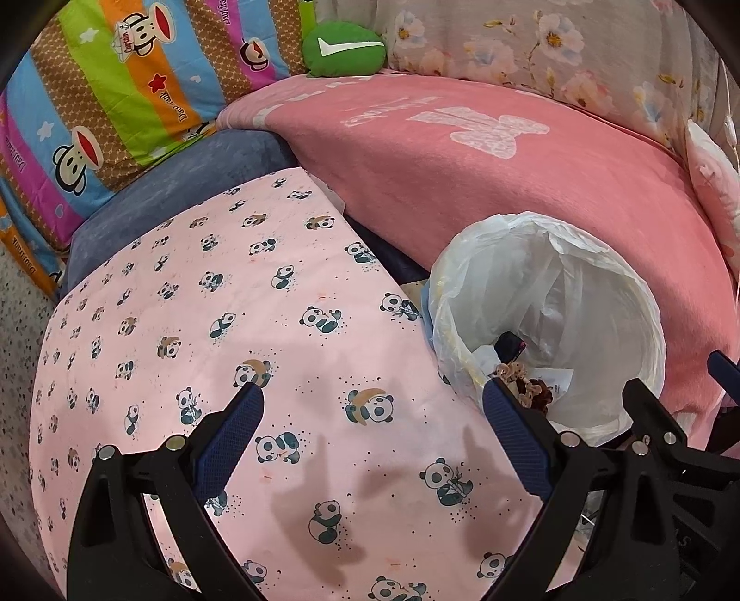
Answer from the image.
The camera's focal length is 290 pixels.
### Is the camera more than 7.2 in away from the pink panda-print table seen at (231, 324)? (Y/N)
Y

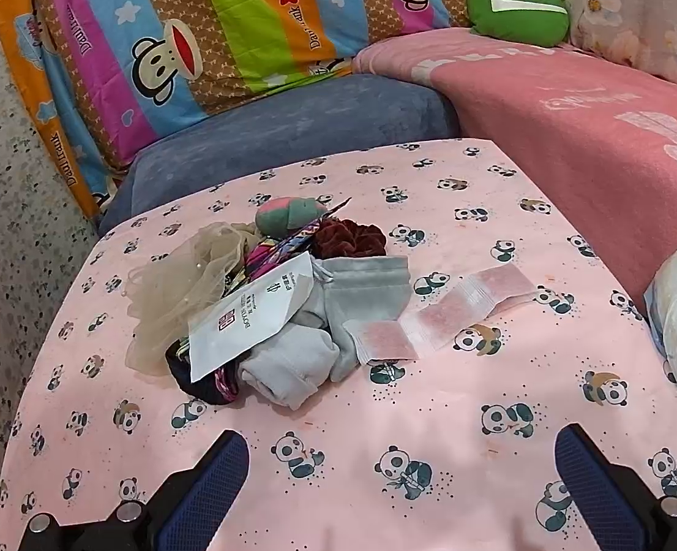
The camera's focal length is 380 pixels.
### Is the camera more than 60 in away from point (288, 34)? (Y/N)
N

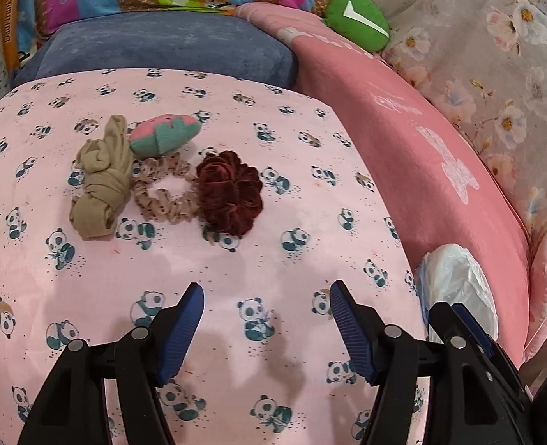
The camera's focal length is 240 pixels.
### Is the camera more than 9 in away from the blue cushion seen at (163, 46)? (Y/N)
Y

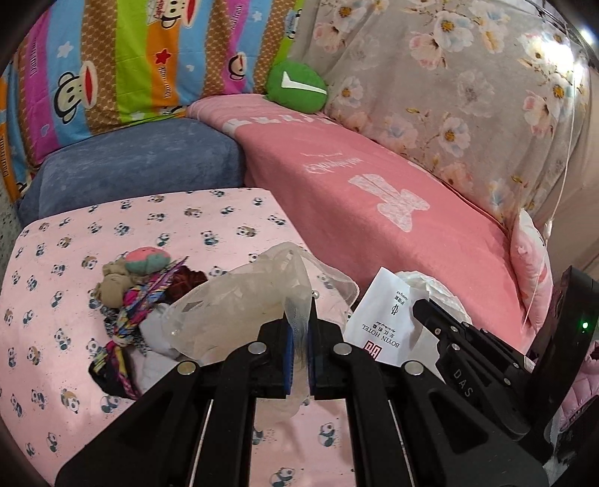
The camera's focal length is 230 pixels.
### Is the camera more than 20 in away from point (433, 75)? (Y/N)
Y

